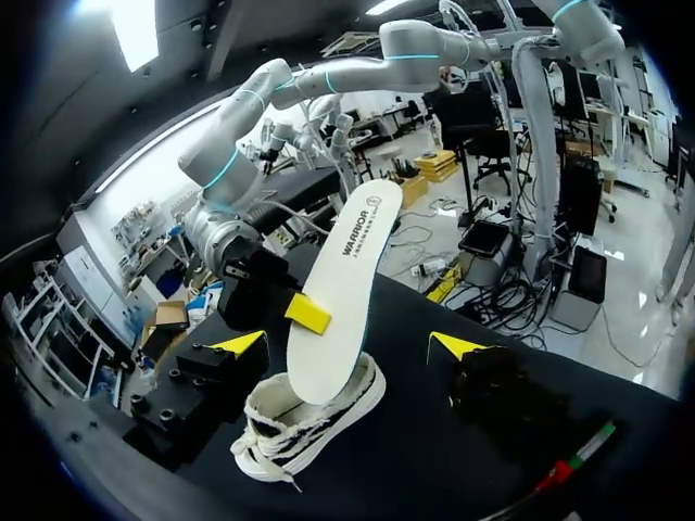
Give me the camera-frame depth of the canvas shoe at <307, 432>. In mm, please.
197 mm
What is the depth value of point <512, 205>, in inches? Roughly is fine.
35 in
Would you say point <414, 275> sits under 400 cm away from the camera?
yes
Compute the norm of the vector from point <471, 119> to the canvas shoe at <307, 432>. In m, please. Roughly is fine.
1.60 m
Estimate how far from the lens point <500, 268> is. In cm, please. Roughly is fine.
91 cm
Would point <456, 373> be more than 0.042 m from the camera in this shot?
yes
